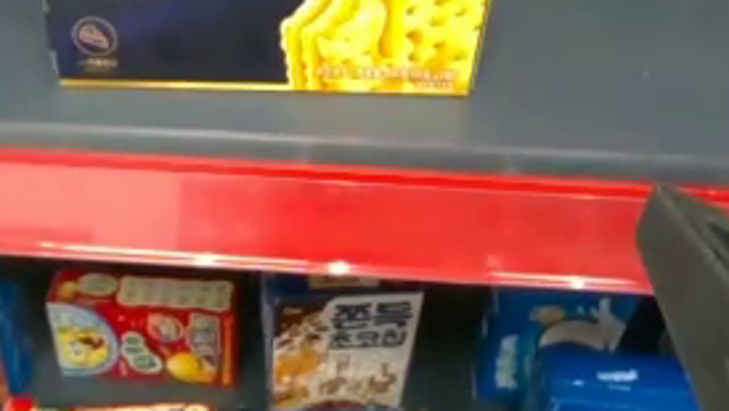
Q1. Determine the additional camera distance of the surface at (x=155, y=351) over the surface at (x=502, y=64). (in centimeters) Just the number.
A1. 28.9

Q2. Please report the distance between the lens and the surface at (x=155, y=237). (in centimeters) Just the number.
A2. 30.0

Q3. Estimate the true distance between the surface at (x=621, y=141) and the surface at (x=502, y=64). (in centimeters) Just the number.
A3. 5.8

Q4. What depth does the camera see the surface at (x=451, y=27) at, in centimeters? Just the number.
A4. 31.8

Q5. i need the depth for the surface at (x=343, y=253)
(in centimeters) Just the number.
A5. 30.6

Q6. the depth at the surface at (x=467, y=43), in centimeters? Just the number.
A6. 32.4

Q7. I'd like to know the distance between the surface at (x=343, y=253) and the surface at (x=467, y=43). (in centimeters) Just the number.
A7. 8.8

